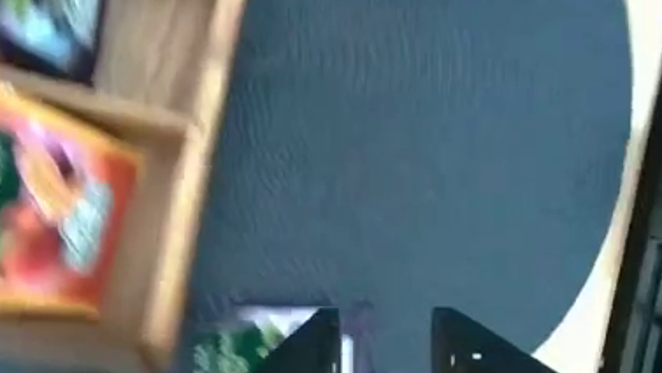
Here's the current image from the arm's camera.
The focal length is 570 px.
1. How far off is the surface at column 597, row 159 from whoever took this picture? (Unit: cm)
About 29.7 centimeters from the camera.
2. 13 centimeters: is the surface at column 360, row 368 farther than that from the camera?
Yes.
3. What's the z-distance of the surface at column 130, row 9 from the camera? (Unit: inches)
Approximately 9.2 inches.
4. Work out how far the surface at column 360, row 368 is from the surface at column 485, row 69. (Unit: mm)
About 156 millimeters apart.
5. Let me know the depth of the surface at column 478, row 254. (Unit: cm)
Roughly 27.4 centimeters from the viewpoint.
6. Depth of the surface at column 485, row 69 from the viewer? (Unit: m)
0.285 meters or so.
